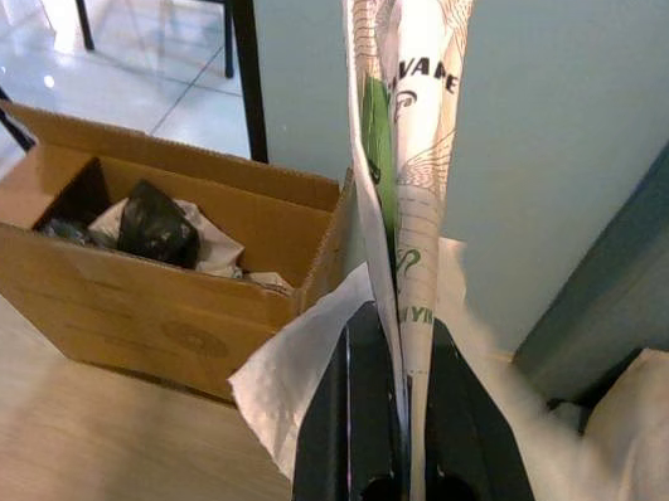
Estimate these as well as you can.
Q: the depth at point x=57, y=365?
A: Approximately 0.865 m.
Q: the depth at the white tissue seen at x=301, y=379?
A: Approximately 0.111 m.
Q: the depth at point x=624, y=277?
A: Approximately 0.473 m.
